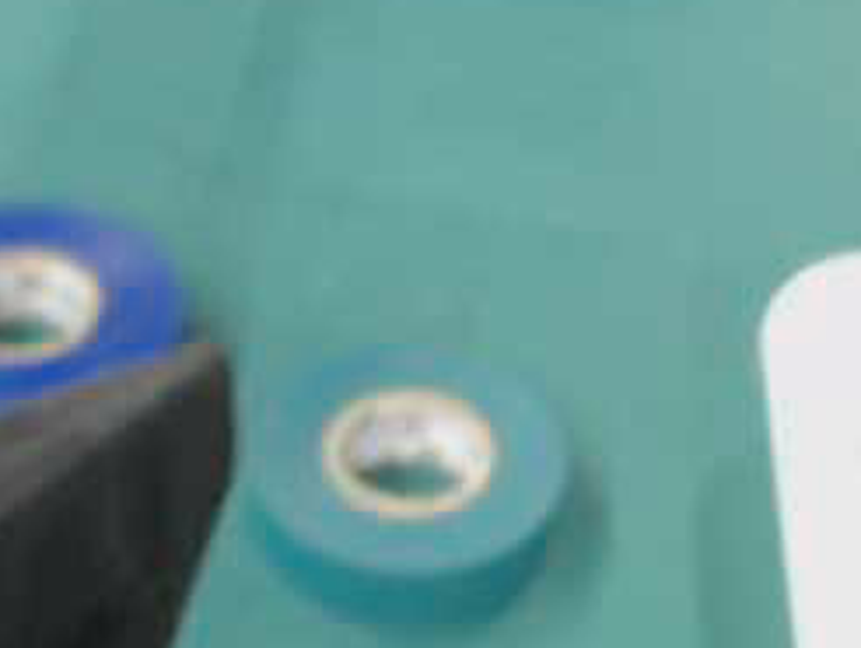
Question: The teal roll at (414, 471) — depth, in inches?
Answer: 20

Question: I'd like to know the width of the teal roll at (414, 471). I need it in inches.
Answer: 3

